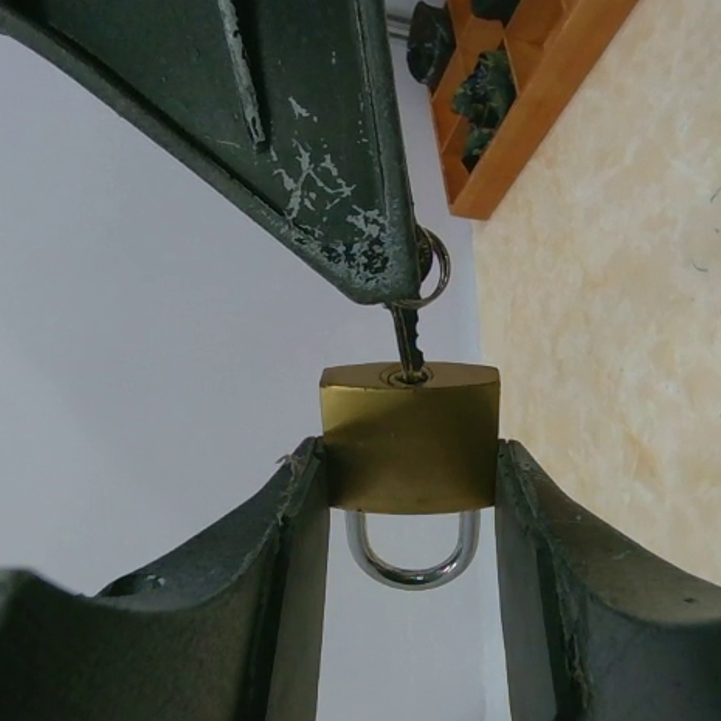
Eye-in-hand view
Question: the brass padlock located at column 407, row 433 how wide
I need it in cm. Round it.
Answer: 4 cm.

